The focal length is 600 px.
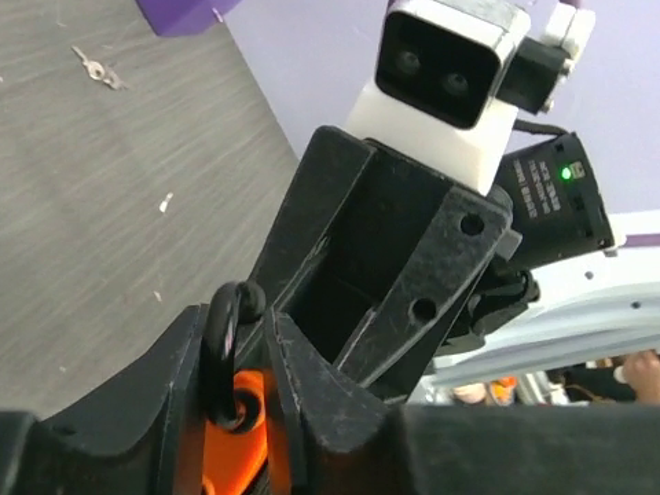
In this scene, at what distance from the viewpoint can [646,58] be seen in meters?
0.679

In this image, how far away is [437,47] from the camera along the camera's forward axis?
0.656ft

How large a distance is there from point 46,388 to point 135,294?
0.107m

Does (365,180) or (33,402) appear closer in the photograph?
(365,180)

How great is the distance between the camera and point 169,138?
1.759ft

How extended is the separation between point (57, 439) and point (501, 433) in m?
0.027

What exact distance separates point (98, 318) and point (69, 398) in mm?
61

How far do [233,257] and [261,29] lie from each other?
0.332m

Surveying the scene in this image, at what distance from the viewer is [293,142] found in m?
0.795

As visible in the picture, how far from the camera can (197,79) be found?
61.1 centimetres

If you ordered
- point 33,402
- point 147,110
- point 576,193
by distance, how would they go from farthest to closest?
1. point 147,110
2. point 33,402
3. point 576,193

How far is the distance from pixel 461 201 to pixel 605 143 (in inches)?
23.57

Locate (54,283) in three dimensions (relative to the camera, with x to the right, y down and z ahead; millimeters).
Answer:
(-182, 24, 371)

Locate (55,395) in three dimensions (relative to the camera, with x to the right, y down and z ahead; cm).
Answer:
(-16.9, 9.1, 34.6)

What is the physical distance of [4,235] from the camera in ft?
1.143

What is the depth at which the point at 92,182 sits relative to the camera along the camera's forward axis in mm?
431

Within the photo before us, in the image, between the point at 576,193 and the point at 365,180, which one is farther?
the point at 576,193

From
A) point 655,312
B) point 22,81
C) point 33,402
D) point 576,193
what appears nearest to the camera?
point 576,193

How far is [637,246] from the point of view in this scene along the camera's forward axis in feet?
1.282

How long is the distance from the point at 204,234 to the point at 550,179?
331 mm

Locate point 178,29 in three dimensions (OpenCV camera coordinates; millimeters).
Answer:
(-154, -220, 582)

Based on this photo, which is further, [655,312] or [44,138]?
[655,312]

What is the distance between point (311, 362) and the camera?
0.103 m
